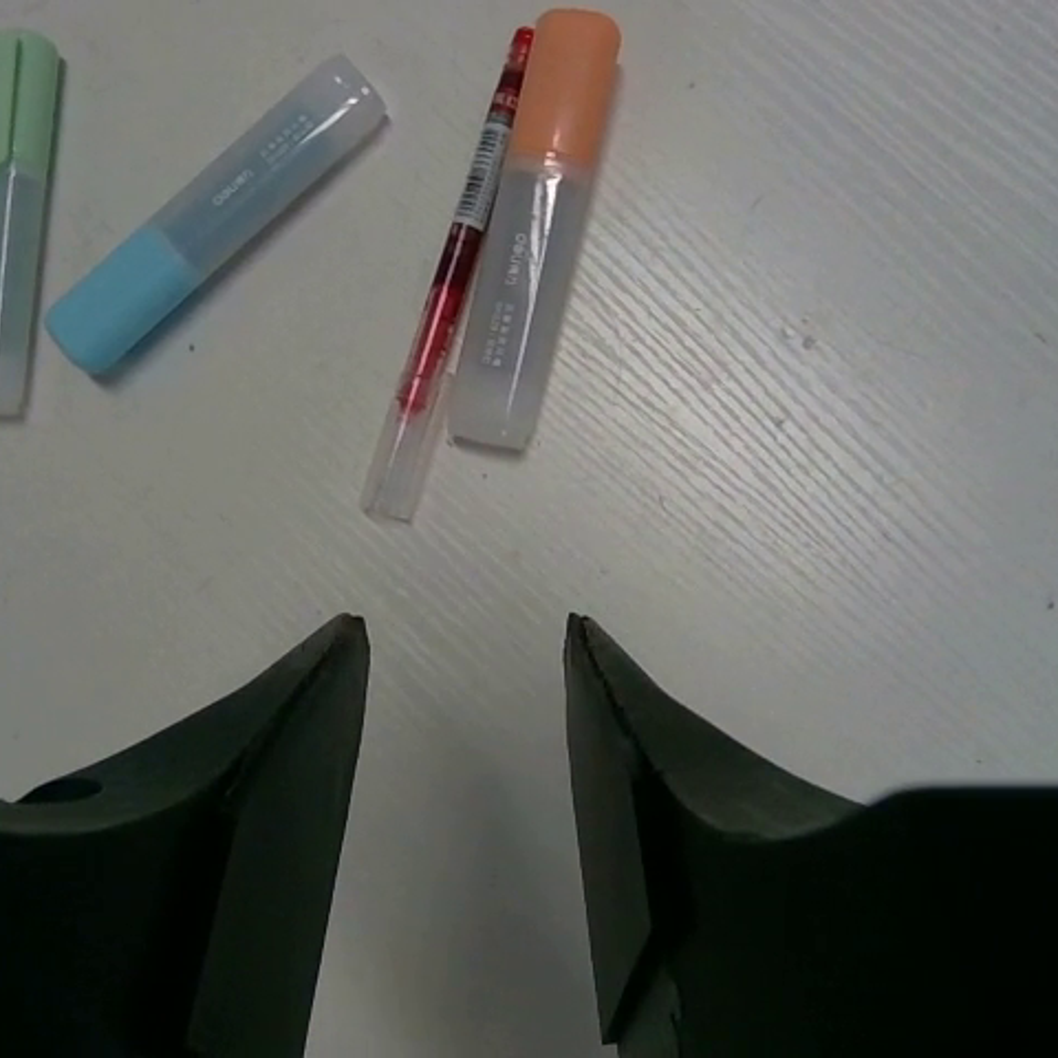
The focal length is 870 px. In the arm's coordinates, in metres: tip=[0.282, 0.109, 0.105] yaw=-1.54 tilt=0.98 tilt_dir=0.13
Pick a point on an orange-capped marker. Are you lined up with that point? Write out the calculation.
Orange-capped marker: at (534, 245)
Going straight down, the gripper lands at: (528, 628)
Offset right in the image ≈ 0.004 m
Offset up in the image ≈ 0.103 m
Image right, in the arm's axes = (cos(yaw), sin(yaw)) = (cos(-1.54), sin(-1.54)) = (0.031, -1.000)
Image up, in the arm's axes = (-sin(yaw), cos(yaw)) = (1.000, 0.031)
Move = offset right × image right + offset up × image up = 0.004 × (0.031, -1.000) + 0.103 × (1.000, 0.031) = (0.103, -0.001) m
Target = tip + move = (0.282, 0.109) + (0.103, -0.001) = (0.385, 0.108) m
Length of the move = √(0.103² + (-0.001)²) = 0.103 m
Lined up (within 0.02 m)? 0.103 ≥ 0.02, so no
